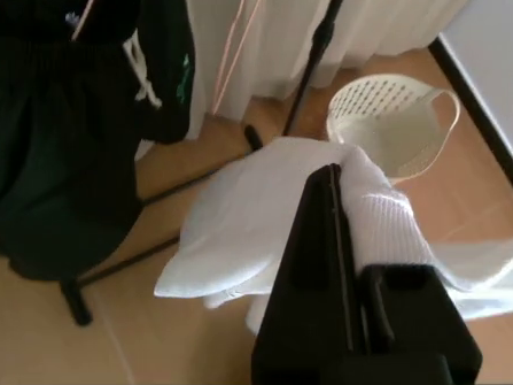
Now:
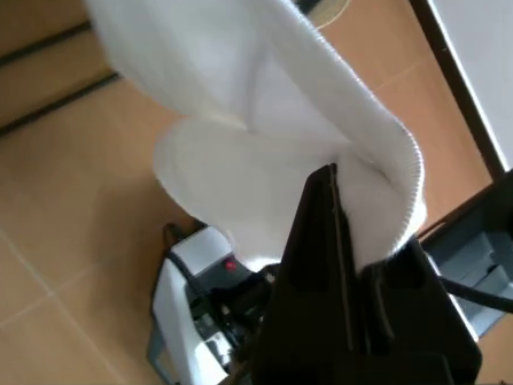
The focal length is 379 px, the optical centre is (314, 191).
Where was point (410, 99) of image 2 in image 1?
[496, 237]
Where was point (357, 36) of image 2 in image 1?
[441, 179]
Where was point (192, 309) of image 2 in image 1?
out of view
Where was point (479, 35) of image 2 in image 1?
out of view
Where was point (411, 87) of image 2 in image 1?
[496, 226]
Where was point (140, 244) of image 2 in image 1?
[234, 371]
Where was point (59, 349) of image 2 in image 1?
out of view
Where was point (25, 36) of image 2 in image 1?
[171, 182]
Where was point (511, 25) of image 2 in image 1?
out of view
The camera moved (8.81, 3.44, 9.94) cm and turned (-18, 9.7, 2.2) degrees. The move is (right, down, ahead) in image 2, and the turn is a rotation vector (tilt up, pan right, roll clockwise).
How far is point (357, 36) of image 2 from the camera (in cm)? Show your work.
Same point in image 1: (441, 179)
Lens distortion: small
Without the rotation = (441, 179) rotated by (18, -9.7, -2.2) degrees = (375, 54)
Disparity in x = 375 − 357 = 18 px
Pixels from centre = 375 − 314 = 61 px
Depth = (focal length × move right − pixels from centre × move ahead) ÷ disparity = (379 × 8.81 − 61 × 9.94) ÷ 18 = (3338.99 − 606.34) ÷ 18 = 2732.65 ÷ 18 = 151.8 cm
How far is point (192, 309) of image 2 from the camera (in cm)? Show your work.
Same point in image 1: out of view, so can't triangulate
Depth ≈ 98.8 cm
